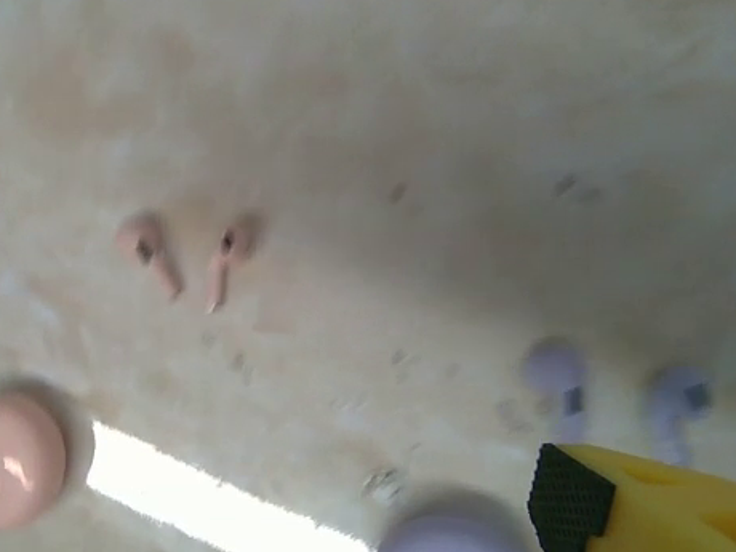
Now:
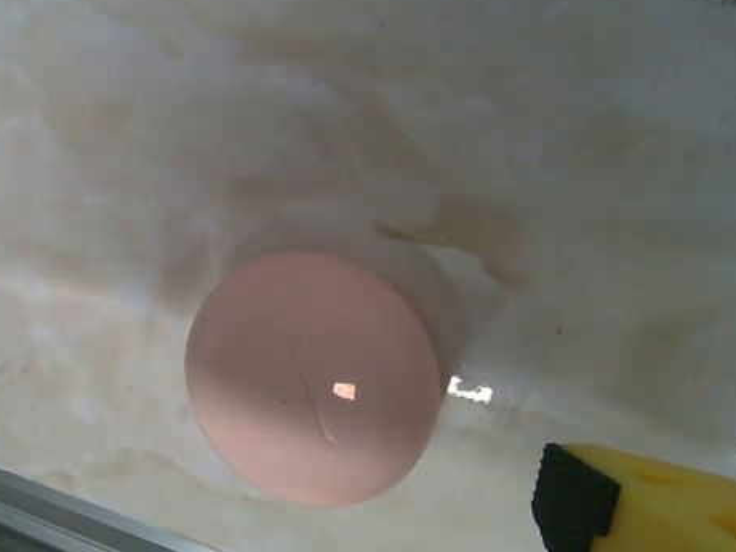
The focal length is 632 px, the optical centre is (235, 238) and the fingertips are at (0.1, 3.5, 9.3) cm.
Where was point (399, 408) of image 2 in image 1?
[39, 477]
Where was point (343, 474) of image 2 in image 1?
[2, 509]
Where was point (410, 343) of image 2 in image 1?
[53, 446]
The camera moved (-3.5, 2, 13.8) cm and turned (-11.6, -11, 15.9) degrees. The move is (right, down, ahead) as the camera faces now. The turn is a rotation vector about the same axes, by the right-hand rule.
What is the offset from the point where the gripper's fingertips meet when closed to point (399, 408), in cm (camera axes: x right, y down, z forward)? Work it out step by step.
Match in image 1: (39, 477)
Lens distortion: small
With the camera's turn undone = (39, 477) rotated by (11.6, 11, -15.9) degrees = (221, 360)
Shift in x = 221 - 399 = -178 px
Pixels from centre = 221 - 235 = -14 px
Depth = (focal length * move right - pixels from centre * move ahead) / shift = (632 * (-3.5) - (-14) * 13.8) / (-178) = (-2212 - (-193.2)) / (-178) = -2018.8 / (-178) = 11.3 cm
Right of the camera = (x - centre x) * depth / focal length = (399 - 235) * 11.3 / 632 = 2.9 cm
Down from the camera = (y - centre y) * depth / focal length = (408 - 238) * 11.3 / 632 = 3.0 cm
Offset = (right, down, depth) - fingertips = (2.9, 3.0, 11.3) - (0.1, 3.5, 9.3) = (2.8, -0.5, 2.0) cm
Between the fingers? no
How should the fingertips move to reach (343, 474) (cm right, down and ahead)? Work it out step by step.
Match in image 1: (2, 509)
Lens distortion: small
With the camera's turn undone = (2, 509) rotated by (11.6, 11, -15.9) degrees = (198, 393)
Shift in x = 198 - 343 = -145 px
Pixels from centre = 198 - 235 = -37 px
Depth = (focal length * move right - pixels from centre * move ahead) / shift = (632 * (-3.5) - (-37) * 13.8) / (-145) = (-2212 - (-510.6)) / (-145) = -1701.4 / (-145) = 11.7 cm
Right of the camera = (x - centre x) * depth / focal length = (343 - 235) * 11.7 / 632 = 2.0 cm
Down from the camera = (y - centre y) * depth / focal length = (474 - 238) * 11.7 / 632 = 4.4 cm
Offset = (right, down, depth) - fingertips = (2.0, 4.4, 11.7) - (0.1, 3.5, 9.3) = (1.9, 0.9, 2.4) cm
Between the fingers? no
